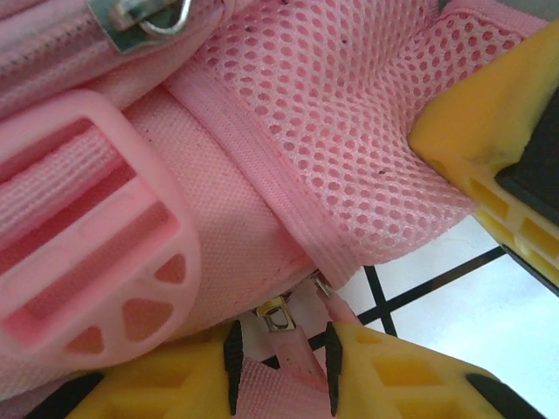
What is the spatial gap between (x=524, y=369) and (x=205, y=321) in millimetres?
125

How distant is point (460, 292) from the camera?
0.123 metres

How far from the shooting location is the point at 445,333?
0.390 ft

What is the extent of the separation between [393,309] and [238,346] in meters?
0.054

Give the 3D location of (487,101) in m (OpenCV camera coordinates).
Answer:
(0.042, -0.022, 0.069)

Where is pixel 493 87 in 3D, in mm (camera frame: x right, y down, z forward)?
(44, -25, 70)

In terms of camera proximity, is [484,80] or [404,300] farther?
[404,300]

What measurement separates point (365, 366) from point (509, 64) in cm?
6.6

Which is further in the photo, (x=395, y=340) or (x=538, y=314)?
(x=538, y=314)

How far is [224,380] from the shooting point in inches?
2.74

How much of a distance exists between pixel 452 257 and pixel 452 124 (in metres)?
0.066

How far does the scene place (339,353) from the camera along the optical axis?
7.7cm

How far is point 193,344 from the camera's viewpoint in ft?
0.249

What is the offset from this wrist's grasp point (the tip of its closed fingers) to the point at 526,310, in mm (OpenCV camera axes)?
(94, 4, 38)

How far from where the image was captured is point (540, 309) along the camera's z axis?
0.134 metres

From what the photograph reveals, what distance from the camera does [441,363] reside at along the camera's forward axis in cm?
6.7

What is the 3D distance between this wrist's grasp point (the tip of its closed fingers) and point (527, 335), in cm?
10.2

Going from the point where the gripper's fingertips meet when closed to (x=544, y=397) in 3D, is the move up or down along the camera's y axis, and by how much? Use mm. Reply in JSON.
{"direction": "down", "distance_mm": 36}

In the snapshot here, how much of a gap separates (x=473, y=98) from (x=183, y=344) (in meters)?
0.082

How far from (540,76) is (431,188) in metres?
0.029

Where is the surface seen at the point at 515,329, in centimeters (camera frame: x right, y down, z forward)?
(9.0, 4.5, 12.9)

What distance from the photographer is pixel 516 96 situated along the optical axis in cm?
6.3

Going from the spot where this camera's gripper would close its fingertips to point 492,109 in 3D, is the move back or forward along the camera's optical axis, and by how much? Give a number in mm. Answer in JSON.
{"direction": "back", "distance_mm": 26}

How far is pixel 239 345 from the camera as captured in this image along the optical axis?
8.9cm

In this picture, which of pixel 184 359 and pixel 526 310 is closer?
pixel 184 359
